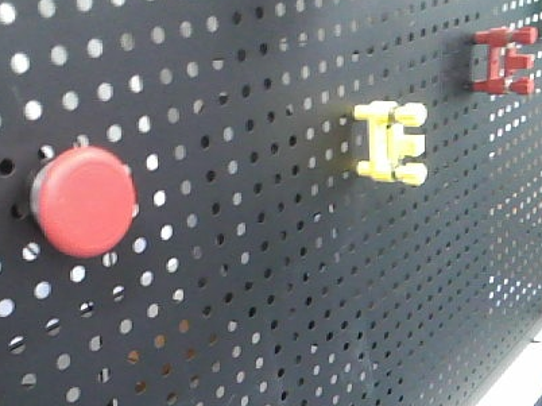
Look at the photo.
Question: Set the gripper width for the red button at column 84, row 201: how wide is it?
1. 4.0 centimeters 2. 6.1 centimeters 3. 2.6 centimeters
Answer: 1.

